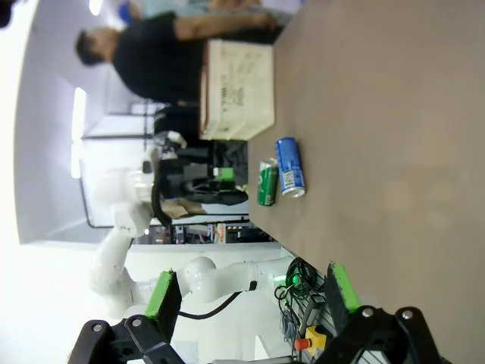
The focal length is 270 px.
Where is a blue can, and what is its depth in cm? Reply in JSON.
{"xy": [292, 182], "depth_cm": 57.5}
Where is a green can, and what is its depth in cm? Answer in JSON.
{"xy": [268, 167], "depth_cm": 76.1}
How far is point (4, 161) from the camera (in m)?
1.434
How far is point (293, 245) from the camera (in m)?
0.664
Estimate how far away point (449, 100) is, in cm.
21.4
